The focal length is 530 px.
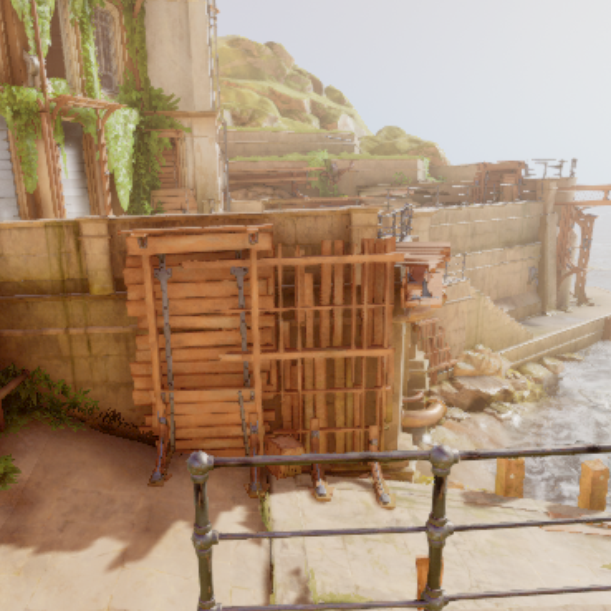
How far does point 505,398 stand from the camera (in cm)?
2126

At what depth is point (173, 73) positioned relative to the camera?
2090 centimetres

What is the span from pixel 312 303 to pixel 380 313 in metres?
1.38

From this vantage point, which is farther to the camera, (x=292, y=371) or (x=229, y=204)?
(x=229, y=204)

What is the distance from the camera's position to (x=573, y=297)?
34055 mm

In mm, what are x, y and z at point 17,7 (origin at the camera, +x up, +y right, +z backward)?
(8452, -8279, -15100)

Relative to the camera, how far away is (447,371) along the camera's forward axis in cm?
2086

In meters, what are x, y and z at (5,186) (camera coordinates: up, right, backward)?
(3.60, -9.15, -15.60)

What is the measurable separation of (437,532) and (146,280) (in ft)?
28.0

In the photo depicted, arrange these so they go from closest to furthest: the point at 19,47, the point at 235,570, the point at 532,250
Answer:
the point at 235,570, the point at 19,47, the point at 532,250

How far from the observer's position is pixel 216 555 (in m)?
7.80

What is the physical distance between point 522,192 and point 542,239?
8.80ft

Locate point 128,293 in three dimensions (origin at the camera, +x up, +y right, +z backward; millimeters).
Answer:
(206, -3515, -10163)

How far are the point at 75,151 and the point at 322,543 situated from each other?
15543mm

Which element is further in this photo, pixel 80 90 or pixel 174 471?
pixel 80 90

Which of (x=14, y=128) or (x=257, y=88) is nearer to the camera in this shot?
(x=14, y=128)

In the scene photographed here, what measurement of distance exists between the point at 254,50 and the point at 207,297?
34.9 m

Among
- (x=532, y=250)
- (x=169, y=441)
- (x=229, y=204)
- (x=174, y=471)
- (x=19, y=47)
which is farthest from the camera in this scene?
(x=532, y=250)

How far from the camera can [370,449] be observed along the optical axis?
36.4 feet

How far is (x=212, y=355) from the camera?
1060 cm

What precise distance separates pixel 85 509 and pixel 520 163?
2756 centimetres

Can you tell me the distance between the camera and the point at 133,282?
10.1 m

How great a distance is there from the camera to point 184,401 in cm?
1044
